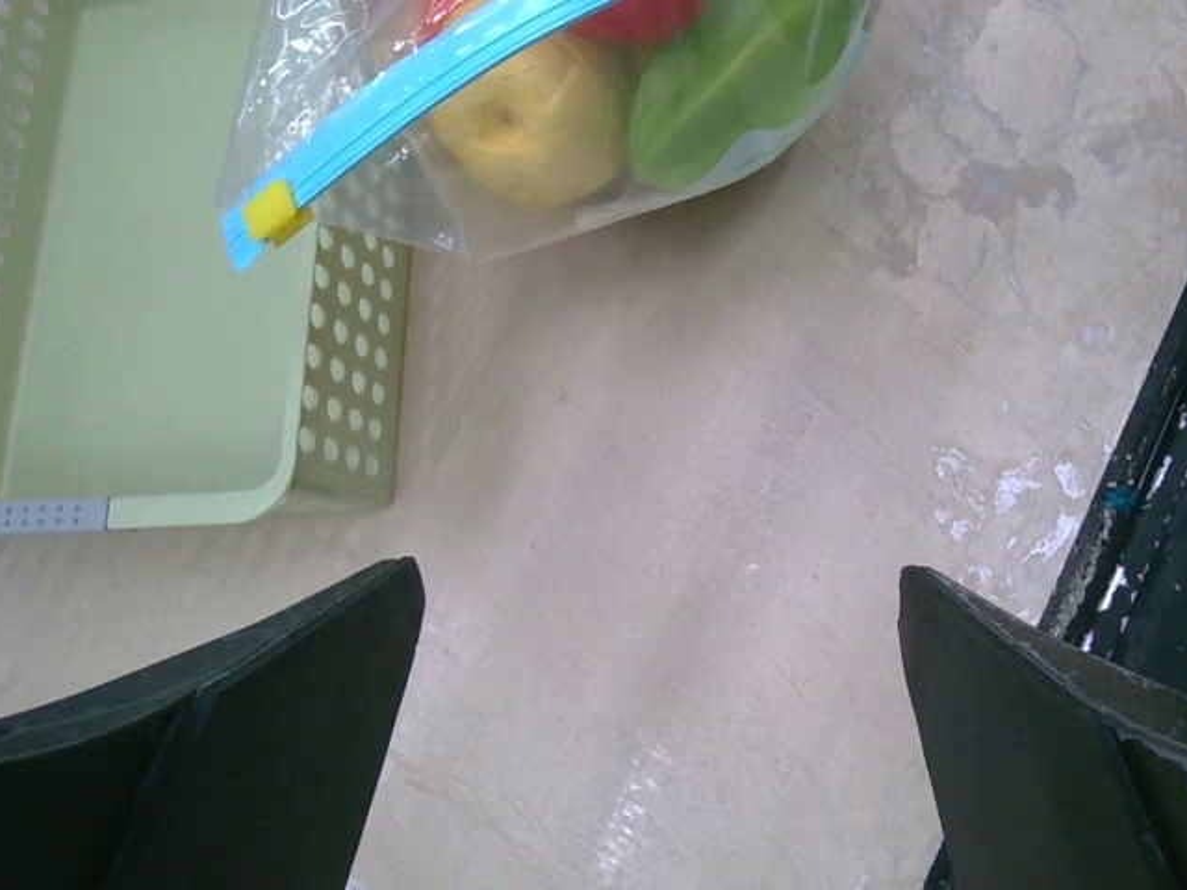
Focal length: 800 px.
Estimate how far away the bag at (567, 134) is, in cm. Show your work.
Physical size ≈ 16.7 cm
Edge pixels: (232, 134), (800, 134)
Size in the image = 800 − 232 = 568 px
Distance from the camera = focal length × physical size ÷ size in the image = 800 × 16.7 ÷ 568 = 23.5 cm
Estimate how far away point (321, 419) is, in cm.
27.6
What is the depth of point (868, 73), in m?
0.347
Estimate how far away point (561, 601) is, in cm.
31.6
